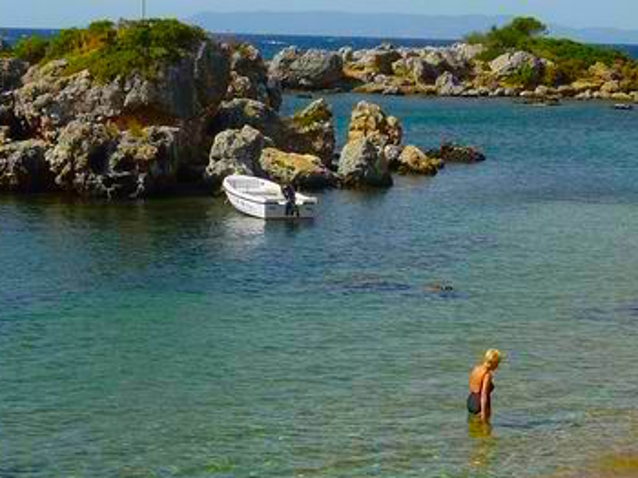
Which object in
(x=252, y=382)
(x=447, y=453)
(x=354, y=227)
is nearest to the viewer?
(x=447, y=453)

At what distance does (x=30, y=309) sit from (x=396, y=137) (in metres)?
42.4

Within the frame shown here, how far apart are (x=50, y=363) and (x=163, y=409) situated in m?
4.21

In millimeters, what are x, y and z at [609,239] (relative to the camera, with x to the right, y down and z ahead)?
(11272, 24, 48091)

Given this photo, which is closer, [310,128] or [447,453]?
[447,453]

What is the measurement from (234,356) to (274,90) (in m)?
48.3

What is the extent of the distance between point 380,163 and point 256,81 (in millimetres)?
14314

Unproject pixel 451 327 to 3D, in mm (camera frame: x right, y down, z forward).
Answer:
(3459, 2308, 32523)

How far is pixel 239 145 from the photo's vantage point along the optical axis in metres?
59.5

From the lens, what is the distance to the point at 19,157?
56.4 m

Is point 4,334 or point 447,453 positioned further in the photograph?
point 4,334

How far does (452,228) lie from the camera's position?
5017cm

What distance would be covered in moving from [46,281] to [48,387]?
466 inches

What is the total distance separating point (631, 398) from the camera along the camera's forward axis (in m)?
26.6

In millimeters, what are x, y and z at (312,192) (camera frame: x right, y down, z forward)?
(-316, -2294, 60688)

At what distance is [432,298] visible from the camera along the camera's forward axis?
3625cm

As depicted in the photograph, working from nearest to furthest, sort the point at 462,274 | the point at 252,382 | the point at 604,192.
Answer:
the point at 252,382 < the point at 462,274 < the point at 604,192

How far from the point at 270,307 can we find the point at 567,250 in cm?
1472

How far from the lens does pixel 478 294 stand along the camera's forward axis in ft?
121

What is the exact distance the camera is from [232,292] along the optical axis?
121 ft

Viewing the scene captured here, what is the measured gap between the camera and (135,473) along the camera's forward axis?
2121 cm

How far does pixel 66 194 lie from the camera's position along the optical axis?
2236 inches
